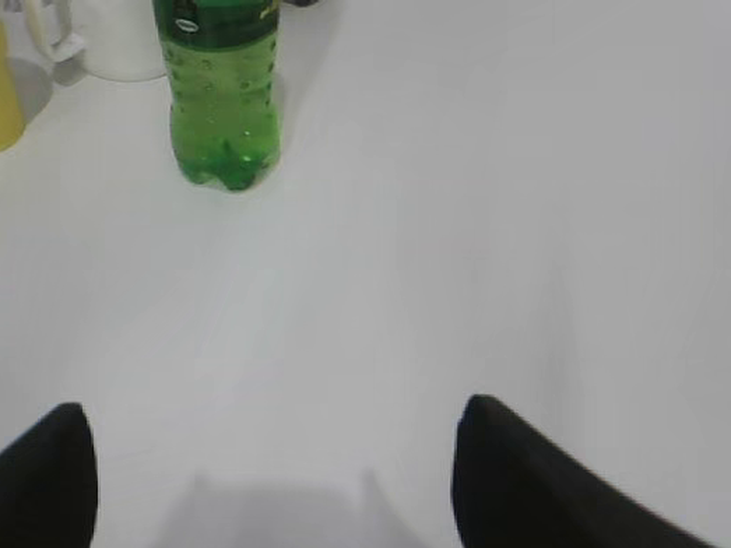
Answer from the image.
aligned with the white mug within 43 millimeters? (Y/N)
N.
From the camera, how far is the sprite bottle?
Roughly 310 millimeters from the viewpoint.
How far must you still advance to be level with the white mug?
Around 338 millimeters to go.
The sprite bottle, left or right of the fingertips, and how much?
For the sprite bottle: 22 millimeters left.
